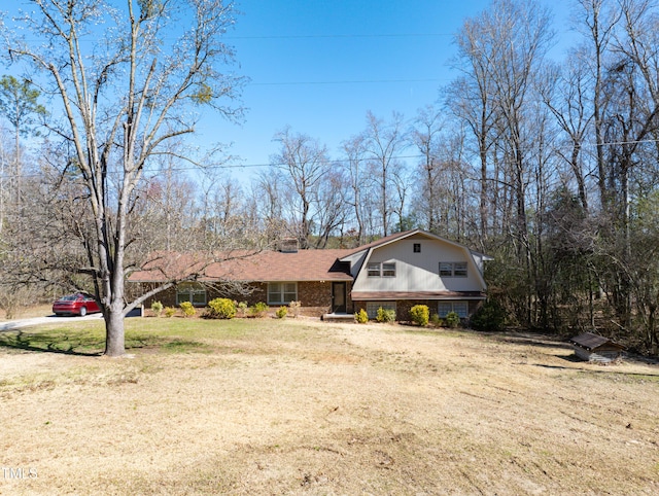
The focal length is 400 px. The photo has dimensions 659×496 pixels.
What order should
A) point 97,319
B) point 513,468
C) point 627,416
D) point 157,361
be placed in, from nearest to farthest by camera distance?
1. point 513,468
2. point 627,416
3. point 157,361
4. point 97,319

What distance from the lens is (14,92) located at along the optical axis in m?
23.7

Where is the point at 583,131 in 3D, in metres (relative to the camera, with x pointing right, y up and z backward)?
(14.62, 6.73, -23.14)

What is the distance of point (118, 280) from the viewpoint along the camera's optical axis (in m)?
11.7

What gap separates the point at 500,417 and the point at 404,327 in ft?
46.4

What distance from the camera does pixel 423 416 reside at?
7.06 metres

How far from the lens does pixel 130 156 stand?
476 inches

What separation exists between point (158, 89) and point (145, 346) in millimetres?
8439

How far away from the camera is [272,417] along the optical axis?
689cm

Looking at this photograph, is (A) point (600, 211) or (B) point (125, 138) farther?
(A) point (600, 211)

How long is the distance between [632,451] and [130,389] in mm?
8904

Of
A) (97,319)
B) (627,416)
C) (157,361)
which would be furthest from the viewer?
(97,319)

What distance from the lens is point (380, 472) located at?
491cm

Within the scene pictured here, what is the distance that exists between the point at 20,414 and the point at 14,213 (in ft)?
24.0

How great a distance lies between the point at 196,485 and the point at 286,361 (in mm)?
7304

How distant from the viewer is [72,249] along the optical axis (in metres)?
11.9

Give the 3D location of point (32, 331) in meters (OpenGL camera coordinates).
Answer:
(-12.79, -3.61, -17.30)

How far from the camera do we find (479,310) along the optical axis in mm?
22062

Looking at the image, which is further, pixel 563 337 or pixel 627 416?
pixel 563 337

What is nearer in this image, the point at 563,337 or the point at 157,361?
the point at 157,361

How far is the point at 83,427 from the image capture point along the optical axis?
619 centimetres

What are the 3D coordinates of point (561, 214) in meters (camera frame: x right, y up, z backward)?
(11.09, 1.60, -19.19)

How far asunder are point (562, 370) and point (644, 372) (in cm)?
272
